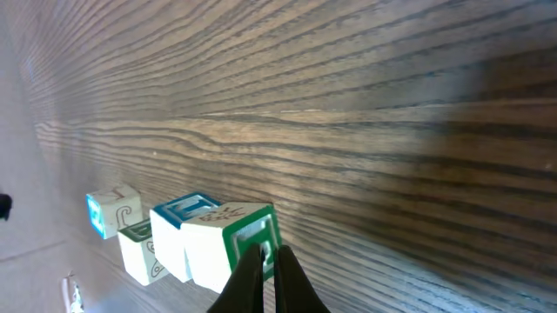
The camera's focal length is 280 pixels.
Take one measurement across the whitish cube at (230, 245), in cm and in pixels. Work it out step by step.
Physical size ≈ 3.9 cm
Opposite edges: (188, 256), (278, 234)
Size in the image = √((278 - 188)² + (256 - 234)²) = 93 px
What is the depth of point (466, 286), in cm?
8.1
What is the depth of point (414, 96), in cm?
8.0
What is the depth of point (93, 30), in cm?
22.1
